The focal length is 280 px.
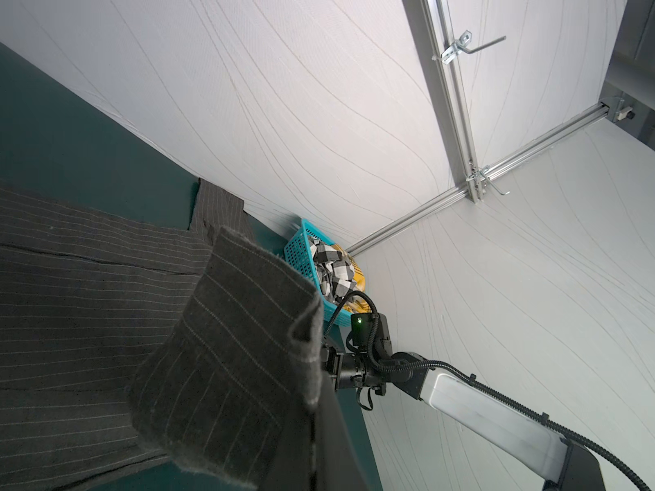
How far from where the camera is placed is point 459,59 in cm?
57.5

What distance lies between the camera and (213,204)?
618 millimetres

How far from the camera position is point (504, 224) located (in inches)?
32.62

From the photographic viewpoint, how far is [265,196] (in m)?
0.735

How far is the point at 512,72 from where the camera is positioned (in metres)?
0.634

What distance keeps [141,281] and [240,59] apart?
385 millimetres

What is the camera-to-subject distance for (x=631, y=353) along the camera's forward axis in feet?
2.078

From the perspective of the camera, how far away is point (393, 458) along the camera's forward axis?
0.784 m

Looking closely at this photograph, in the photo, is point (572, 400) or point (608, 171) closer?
point (572, 400)

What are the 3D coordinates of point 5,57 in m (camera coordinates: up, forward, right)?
(0.247, 0.350, -0.453)

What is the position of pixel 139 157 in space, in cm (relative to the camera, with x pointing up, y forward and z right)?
(15.3, 48.6, -35.0)

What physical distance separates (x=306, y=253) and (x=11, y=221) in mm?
550

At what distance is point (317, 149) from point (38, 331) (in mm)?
566

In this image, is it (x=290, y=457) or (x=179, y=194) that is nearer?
(x=290, y=457)

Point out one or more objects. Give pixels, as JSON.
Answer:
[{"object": "cloth", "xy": [227, 348]}]

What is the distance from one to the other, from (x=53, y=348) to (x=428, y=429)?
825 mm

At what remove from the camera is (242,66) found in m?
0.480

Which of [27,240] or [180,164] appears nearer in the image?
[27,240]
